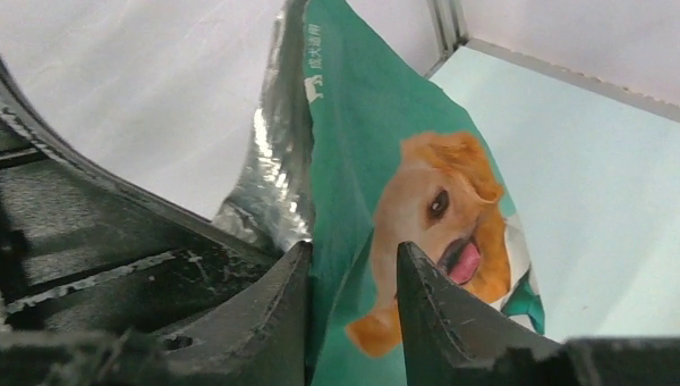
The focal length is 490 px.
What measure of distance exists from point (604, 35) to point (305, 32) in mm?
474

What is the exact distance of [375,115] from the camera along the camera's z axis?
162mm

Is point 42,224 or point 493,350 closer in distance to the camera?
point 493,350

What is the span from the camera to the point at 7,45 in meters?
0.359

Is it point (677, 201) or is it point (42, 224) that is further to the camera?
point (677, 201)

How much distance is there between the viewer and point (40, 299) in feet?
0.425

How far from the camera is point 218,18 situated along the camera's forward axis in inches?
17.97

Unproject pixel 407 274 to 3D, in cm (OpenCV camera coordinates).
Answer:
(1.8, 2.1, 12.9)

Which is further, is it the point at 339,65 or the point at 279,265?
the point at 339,65

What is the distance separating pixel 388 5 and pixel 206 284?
0.516 meters

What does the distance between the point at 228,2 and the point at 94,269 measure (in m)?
0.377

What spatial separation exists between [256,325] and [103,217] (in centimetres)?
7.2

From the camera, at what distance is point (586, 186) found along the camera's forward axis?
47.8cm

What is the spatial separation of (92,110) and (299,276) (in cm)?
36.8

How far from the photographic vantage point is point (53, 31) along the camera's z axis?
14.70 inches

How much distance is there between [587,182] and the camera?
0.480m

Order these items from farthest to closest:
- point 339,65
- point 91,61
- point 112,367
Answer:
point 91,61
point 339,65
point 112,367

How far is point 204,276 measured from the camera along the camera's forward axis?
149mm

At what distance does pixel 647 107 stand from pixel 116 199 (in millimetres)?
549

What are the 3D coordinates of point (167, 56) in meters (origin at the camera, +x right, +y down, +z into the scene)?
(-0.154, -0.122, 0.442)

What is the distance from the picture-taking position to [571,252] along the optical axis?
1.467ft

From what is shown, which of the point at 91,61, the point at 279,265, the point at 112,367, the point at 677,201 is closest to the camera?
the point at 112,367

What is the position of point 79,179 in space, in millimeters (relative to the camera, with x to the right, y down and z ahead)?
(-70, -3, 133)
